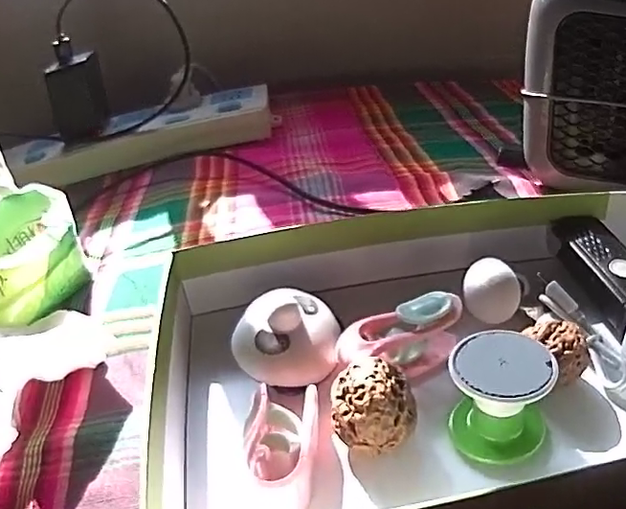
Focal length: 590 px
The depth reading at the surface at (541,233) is 26.3 cm.
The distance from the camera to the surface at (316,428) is 18.9 cm.
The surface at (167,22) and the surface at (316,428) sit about 51.1 cm from each other.
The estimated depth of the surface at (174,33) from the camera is 57.7 cm.
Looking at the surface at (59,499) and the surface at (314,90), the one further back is the surface at (314,90).
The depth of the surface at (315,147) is 43.3 cm.
